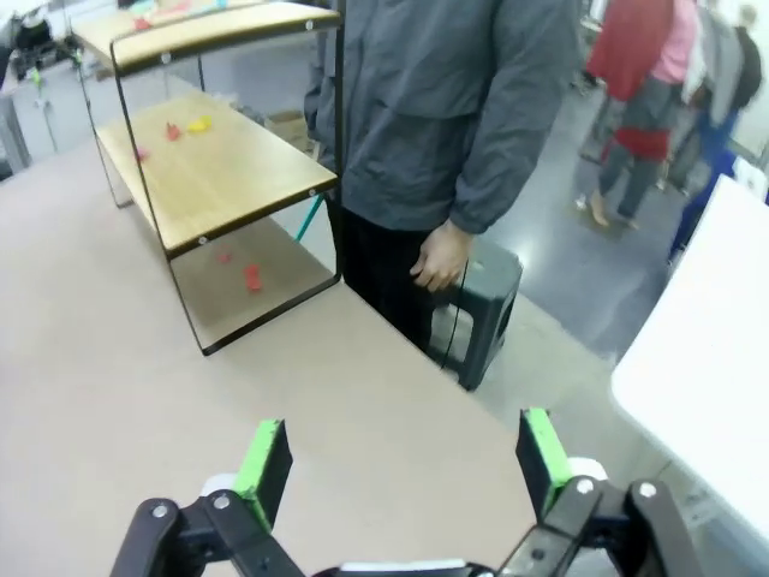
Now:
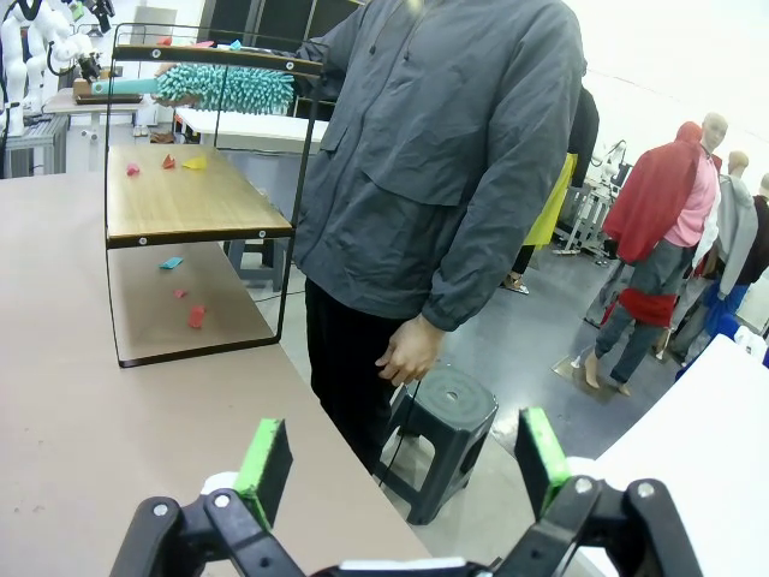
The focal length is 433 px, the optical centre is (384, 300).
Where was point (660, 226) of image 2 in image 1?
[645, 64]
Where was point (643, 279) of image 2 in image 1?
[636, 117]
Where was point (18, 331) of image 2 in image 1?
[85, 359]
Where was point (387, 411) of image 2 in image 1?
[429, 301]
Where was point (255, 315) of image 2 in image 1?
[307, 257]
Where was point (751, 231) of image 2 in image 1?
[735, 60]
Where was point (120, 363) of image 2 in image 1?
[203, 352]
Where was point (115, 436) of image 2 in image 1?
[236, 429]
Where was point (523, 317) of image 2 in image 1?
hidden
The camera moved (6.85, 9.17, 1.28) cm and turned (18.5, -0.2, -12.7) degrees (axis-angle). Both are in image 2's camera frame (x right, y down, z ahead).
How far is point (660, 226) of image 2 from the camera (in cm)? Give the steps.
Same point in image 1: (645, 64)
Lens distortion: too large to triangulate
Depth by eye ~ 184.9 cm
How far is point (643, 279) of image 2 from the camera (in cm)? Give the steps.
Same point in image 1: (636, 117)
Lens distortion: too large to triangulate
Depth by eye ~ 199.0 cm
